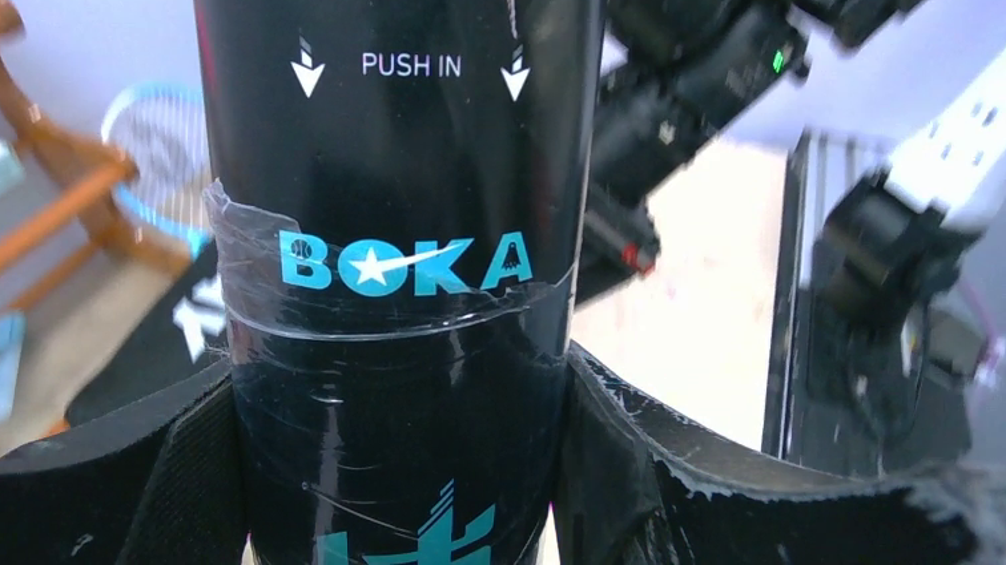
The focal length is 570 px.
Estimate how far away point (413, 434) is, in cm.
8.5
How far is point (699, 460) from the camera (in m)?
0.074
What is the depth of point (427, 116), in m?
0.072
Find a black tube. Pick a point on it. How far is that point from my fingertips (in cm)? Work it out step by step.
Where the fingertips would meet: at (421, 348), depth ~ 14.8 cm
Black tube: at (386, 156), depth ~ 7.3 cm
Forward = object depth - fingertip depth = 7.3 - 14.8 = -7.5 cm
Right of the fingertips ~ -0.1 cm
Down from the fingertips ~ -3.7 cm
Total distance = sqrt(forward**2 + right**2 + down**2) = sqrt((-7.5)**2 + (-0.1)**2 + (-3.7)**2) = 8.4 cm
